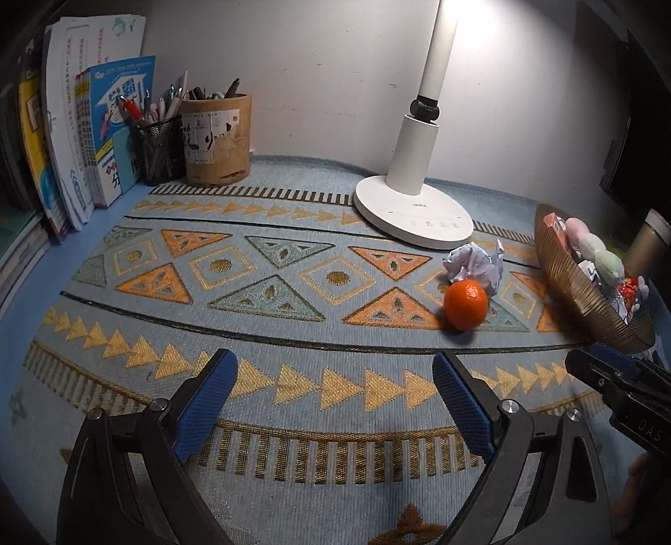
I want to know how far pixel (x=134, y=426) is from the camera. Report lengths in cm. 5.3
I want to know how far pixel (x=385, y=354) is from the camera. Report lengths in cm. 16.5
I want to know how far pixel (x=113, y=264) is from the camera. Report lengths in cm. 18.3
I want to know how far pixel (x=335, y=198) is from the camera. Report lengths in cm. 30.7
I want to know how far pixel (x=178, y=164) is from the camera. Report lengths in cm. 30.4
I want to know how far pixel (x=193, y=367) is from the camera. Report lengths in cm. 13.8
